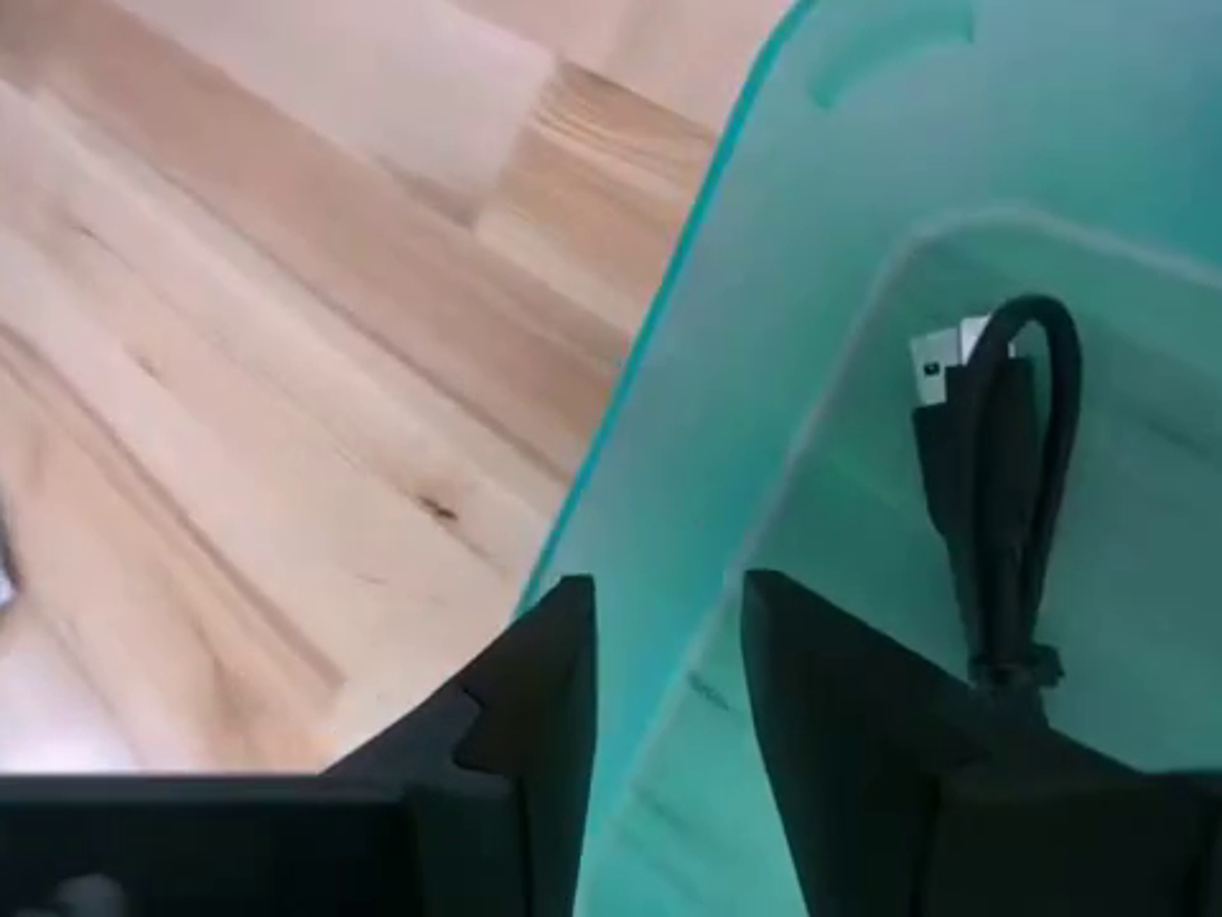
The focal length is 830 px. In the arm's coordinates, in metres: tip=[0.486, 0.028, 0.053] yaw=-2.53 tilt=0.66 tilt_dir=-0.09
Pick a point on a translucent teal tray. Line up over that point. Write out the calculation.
Translucent teal tray: at (1116, 154)
Going straight down, the gripper lands at: (787, 581)
Gap right in the picture: about 0.055 m
Gap up in the picture: about 0.070 m
Picture right, in the arm's axes = (cos(yaw), sin(yaw)) = (cos(-2.53), sin(-2.53)) = (-0.819, -0.574)
Picture up, in the arm's axes = (-sin(yaw), cos(yaw)) = (0.574, -0.819)
Move = gap right * picture right + gap up * picture up = 0.055 * (-0.819, -0.574) + 0.070 * (0.574, -0.819) = (-0.005, -0.089) m
New position = tip + move = (0.486, 0.028) + (-0.005, -0.089) = (0.481, -0.061) m
Length of the move = sqrt((-0.005)^2 + (-0.089)^2) = 0.089 m
Lined up to begin with (within 0.02 m)? 0.089 >= 0.02, so no
